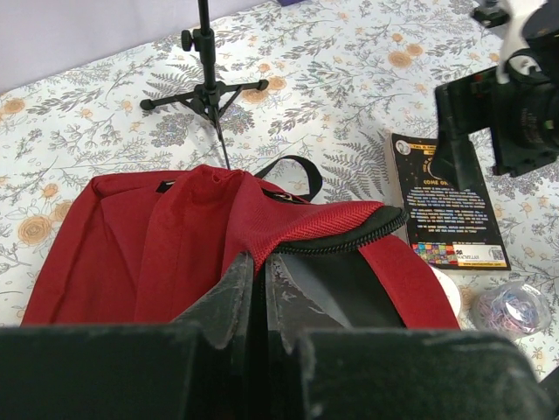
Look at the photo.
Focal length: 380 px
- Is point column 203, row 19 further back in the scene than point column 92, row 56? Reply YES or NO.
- NO
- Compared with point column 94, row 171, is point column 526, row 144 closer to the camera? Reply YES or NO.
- YES
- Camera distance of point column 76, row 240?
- 405mm
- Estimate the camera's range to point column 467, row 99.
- 336mm
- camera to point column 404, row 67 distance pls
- 639mm
